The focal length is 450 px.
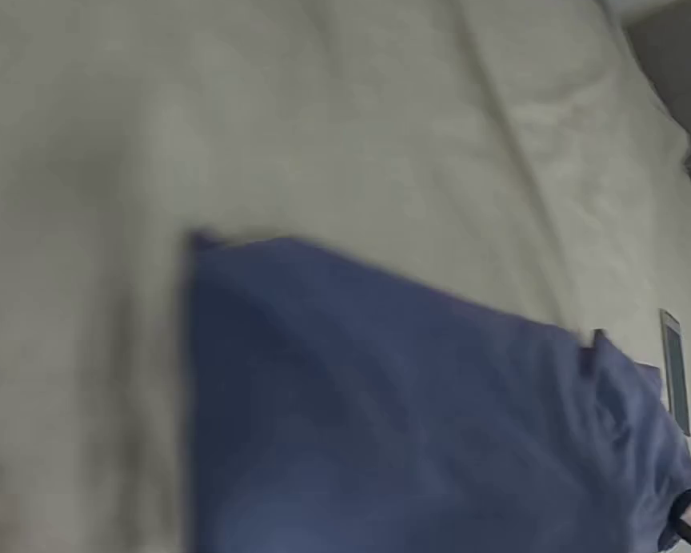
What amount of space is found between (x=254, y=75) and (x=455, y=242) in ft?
0.442

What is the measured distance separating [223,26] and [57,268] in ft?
0.410

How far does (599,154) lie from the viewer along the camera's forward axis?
0.444 m

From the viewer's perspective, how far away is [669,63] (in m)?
0.840

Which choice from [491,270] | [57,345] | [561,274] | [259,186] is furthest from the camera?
[561,274]

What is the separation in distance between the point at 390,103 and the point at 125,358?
0.610ft

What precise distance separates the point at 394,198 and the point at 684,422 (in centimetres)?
51.2

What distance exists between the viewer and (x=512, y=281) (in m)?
0.270

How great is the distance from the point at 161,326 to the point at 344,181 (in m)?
0.104

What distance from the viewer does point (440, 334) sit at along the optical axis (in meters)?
0.207

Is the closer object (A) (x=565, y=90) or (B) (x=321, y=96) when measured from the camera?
(B) (x=321, y=96)

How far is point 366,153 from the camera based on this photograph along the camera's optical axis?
0.219 meters

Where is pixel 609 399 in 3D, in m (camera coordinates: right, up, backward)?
(0.176, -0.081, -0.262)

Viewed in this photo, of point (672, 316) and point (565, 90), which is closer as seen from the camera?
point (565, 90)

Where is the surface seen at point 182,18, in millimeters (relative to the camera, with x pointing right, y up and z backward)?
(-74, 109, -172)

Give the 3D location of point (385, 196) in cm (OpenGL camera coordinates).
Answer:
(1.8, 3.9, -21.9)

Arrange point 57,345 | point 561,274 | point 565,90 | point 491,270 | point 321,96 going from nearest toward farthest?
point 57,345, point 321,96, point 491,270, point 561,274, point 565,90

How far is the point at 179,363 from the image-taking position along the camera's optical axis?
0.132 meters

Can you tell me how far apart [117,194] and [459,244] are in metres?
0.174

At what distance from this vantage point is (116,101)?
0.485 feet

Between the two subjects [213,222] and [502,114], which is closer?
[213,222]

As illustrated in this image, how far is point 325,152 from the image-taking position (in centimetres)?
20.3

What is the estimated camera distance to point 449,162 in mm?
262
